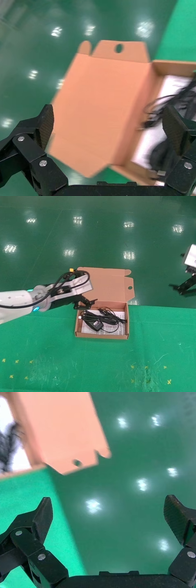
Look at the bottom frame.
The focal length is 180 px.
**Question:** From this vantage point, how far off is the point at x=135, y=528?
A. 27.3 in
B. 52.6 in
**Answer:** A

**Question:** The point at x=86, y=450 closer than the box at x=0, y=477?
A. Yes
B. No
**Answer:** B

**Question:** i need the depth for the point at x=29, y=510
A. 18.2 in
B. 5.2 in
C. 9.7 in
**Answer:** A

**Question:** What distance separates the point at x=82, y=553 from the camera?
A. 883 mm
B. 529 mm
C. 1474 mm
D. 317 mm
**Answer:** B

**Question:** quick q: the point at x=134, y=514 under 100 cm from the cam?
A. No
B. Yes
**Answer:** B

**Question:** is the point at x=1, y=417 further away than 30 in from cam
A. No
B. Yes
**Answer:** A

